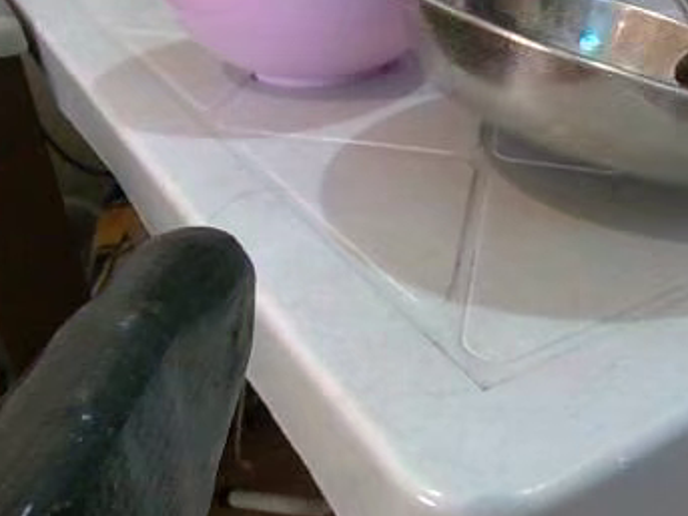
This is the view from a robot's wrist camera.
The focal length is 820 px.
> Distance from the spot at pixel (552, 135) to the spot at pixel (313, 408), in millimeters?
98 millimeters.
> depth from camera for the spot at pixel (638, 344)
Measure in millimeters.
188 millimeters.
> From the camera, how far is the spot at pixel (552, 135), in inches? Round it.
9 inches.
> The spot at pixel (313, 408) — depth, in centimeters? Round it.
21 centimeters.
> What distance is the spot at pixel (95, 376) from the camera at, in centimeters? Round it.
7 centimeters.
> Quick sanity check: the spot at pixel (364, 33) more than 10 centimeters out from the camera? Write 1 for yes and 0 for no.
1
